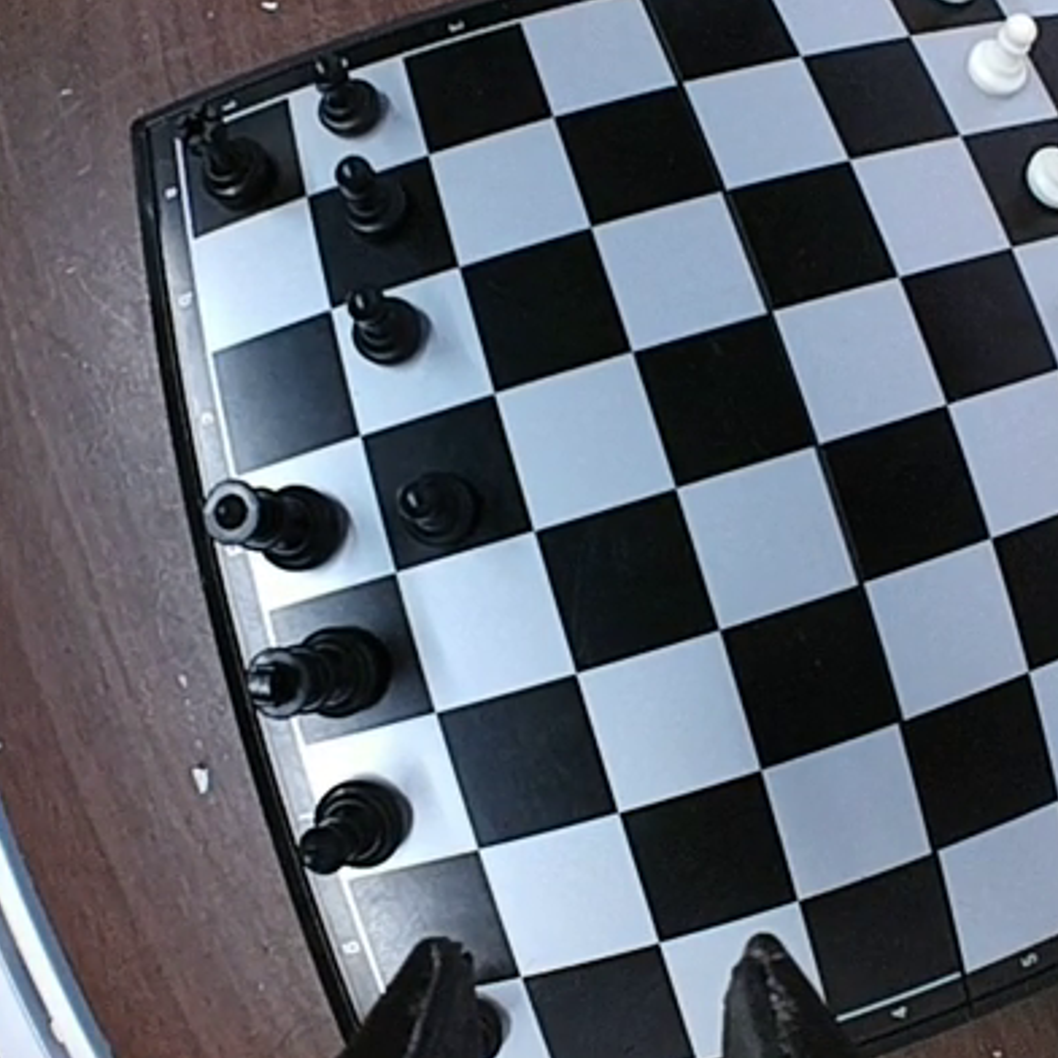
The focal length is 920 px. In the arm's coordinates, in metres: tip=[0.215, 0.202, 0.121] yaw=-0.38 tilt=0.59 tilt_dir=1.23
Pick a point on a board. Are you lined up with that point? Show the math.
Board: at (813, 635)
Going straight down, the gripper lands at: (611, 821)
Gap right in the image ≈ 0.044 m
Gap up in the image ≈ 0.039 m
Image right, in the arm's axes = (cos(yaw), sin(yaw)) = (cos(-0.38), sin(-0.38)) = (0.929, -0.371)
Image up, in the arm's axes = (-sin(yaw), cos(yaw)) = (0.371, 0.929)
Move = gap right × image right + gap up × image up = 0.044 × (0.929, -0.371) + 0.039 × (0.371, 0.929) = (0.055, 0.020) m
New position = tip + move = (0.215, 0.202) + (0.055, 0.020) = (0.270, 0.222) m
Length of the move = √(0.055² + 0.020²) = 0.059 m
Lined up (within 0.02 m)? 0.059 ≥ 0.02, so no
